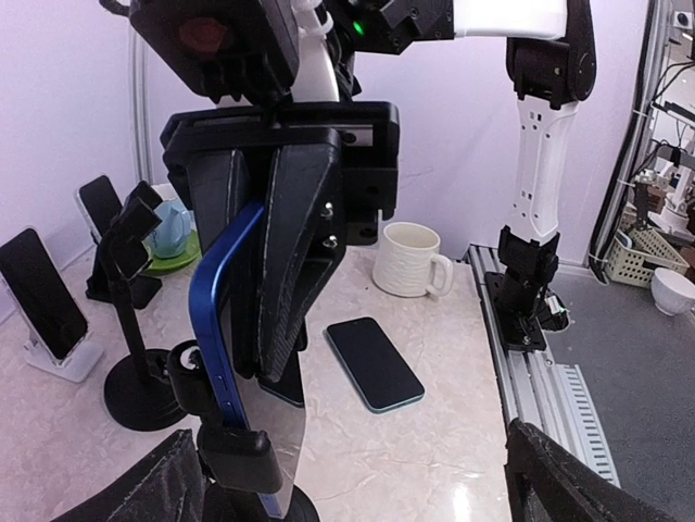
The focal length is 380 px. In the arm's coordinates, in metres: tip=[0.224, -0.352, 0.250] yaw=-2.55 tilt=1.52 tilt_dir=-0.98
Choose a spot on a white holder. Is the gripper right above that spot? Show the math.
White holder: pixel (72, 363)
Spot straight below the gripper: below the picture
Gap right in the picture ≈ -0.324 m
Gap up in the picture ≈ 0.212 m
Picture right, in the arm's axes = (cos(yaw), sin(yaw)) = (cos(-2.55), sin(-2.55)) = (-0.830, -0.558)
Picture up, in the arm's axes = (-sin(yaw), cos(yaw)) = (0.558, -0.830)
Move = gap right * picture right + gap up * picture up = -0.324 * (-0.830, -0.558) + 0.212 * (0.558, -0.830) = (0.387, 0.005) m
Goal = tip + move = (0.224, -0.352) + (0.387, 0.005) = (0.611, -0.347) m
Length of the move = sqrt(0.387^2 + 0.005^2) = 0.387 m
Lined up (within 0.02 m)? 0.387 >= 0.02, so no
